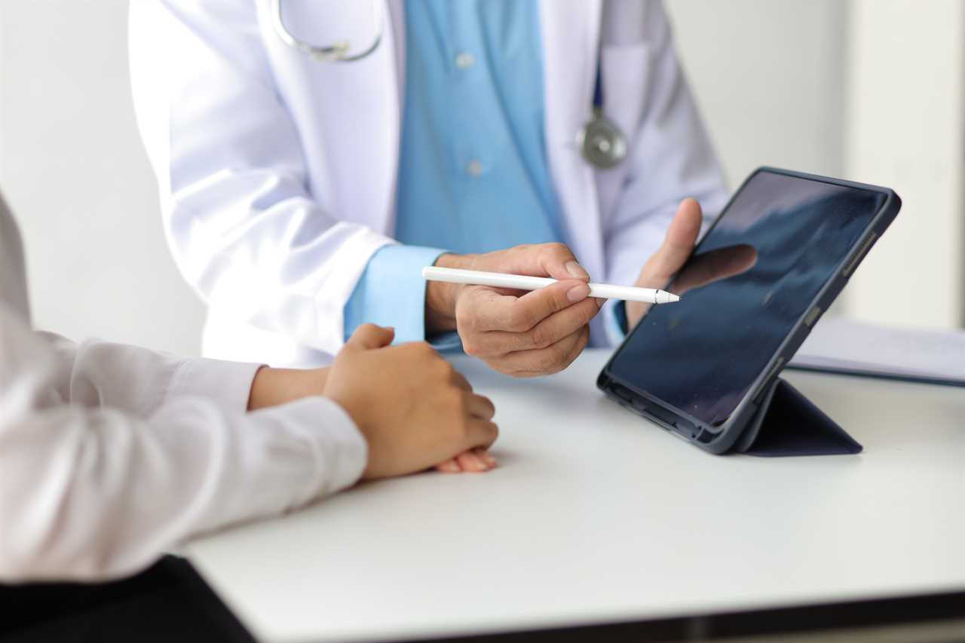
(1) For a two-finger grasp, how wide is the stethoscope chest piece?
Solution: 4.2 cm
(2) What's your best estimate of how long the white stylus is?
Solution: 16.4 cm
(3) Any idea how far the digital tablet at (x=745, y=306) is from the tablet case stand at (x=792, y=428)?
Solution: 8.4 cm
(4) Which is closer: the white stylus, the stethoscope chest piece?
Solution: the white stylus
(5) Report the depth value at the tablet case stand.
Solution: 91.4 cm
